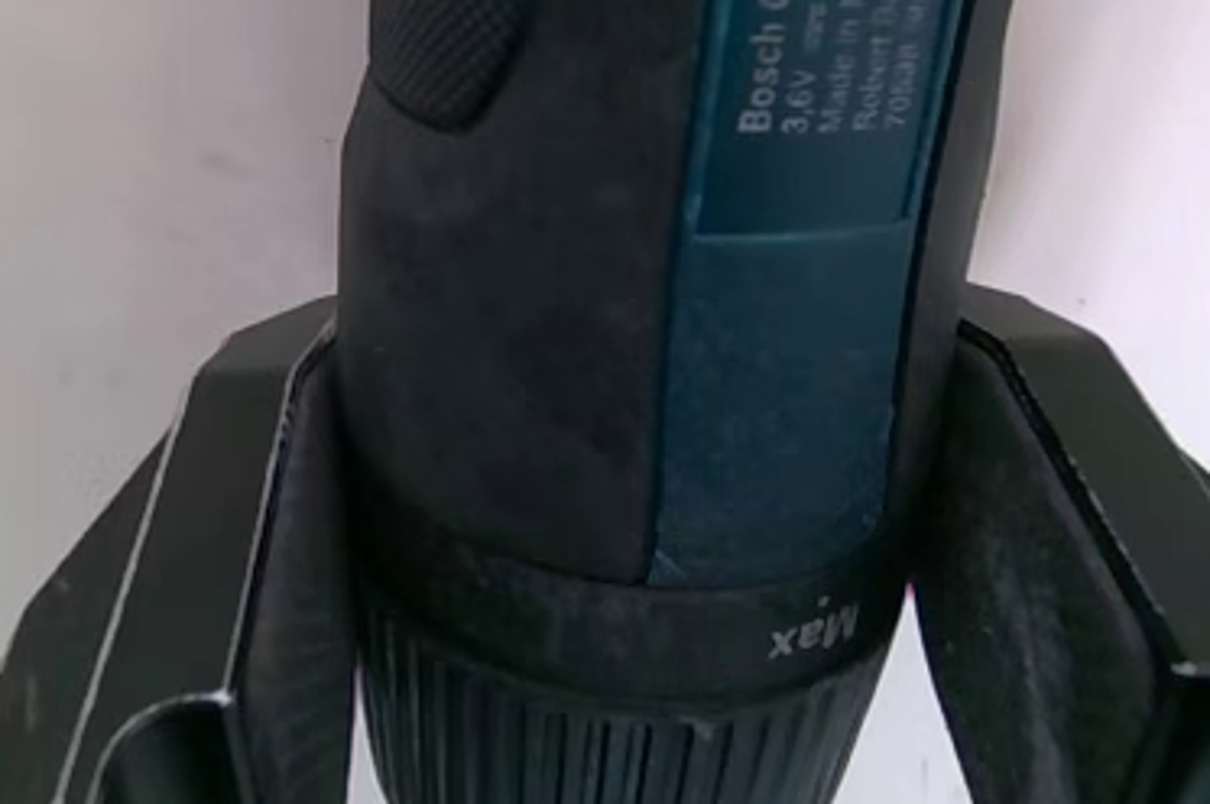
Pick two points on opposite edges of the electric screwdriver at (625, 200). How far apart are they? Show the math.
Physical size ≈ 3.6 cm
Opposite edges: (346, 183), (970, 223)
Size in the image = √((970 − 346)² + (223 − 183)²) = 625 px
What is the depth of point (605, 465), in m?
0.07
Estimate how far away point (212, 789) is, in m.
0.06
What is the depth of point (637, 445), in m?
0.07
